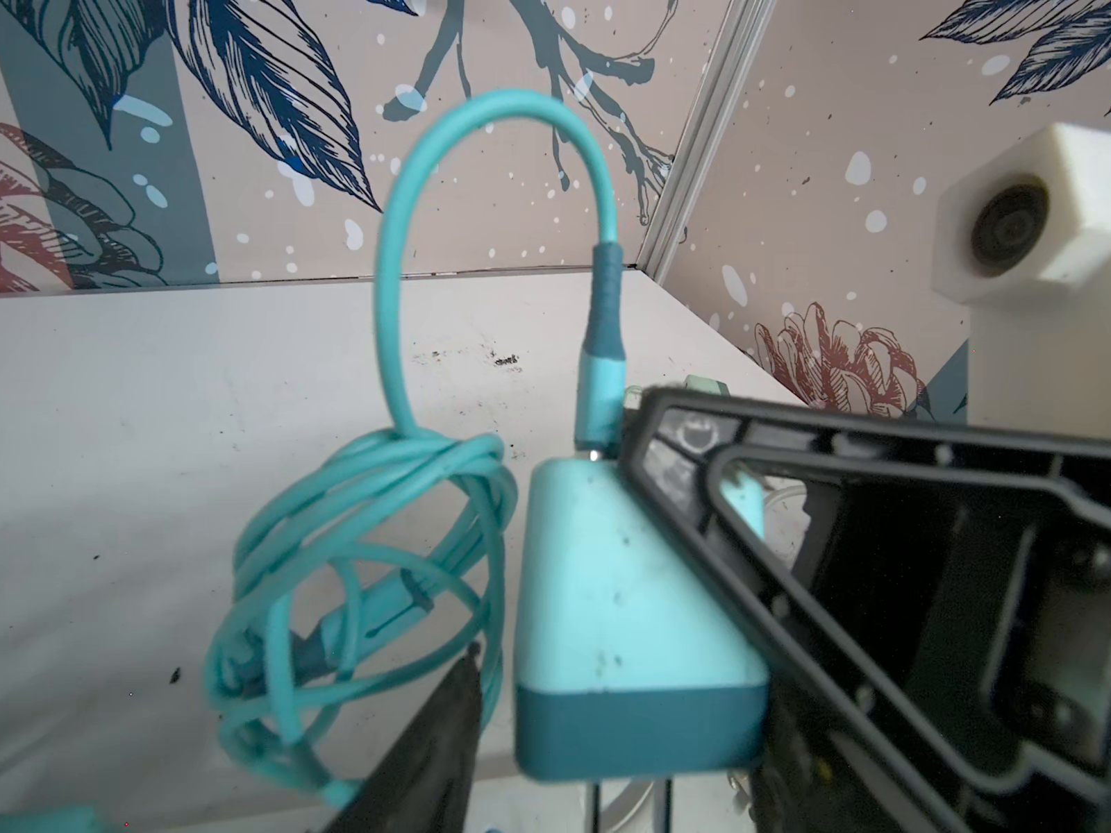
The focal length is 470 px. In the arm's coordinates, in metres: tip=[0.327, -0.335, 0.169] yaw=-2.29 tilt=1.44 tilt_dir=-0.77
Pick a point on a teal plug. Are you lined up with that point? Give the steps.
Teal plug: pixel (628, 612)
Spot straight below the gripper: (606, 671)
Error right in the picture ≈ -0.007 m, after correcting for the viewing angle (in raw pixels, the point is right of the landing spot)
Error up in the picture ≈ -0.009 m, after correcting for the viewing angle (in raw pixels, the point is above the landing spot)
Picture right, in the arm's axes = (cos(yaw), sin(yaw)) = (cos(-2.29), sin(-2.29)) = (-0.659, -0.752)
Picture up, in the arm's axes = (-sin(yaw), cos(yaw)) = (0.752, -0.659)
Move = error right * picture right + error up * picture up = -0.007 * (-0.659, -0.752) + (-0.009) * (0.752, -0.659) = (-0.002, 0.011) m
Target = tip + move = (0.327, -0.335) + (-0.002, 0.011) = (0.325, -0.324) m
Distance to move = sqrt((-0.002)^2 + 0.011^2) = 0.011 m
Lined up (within 0.02 m)? 0.011 < 0.02, so yes
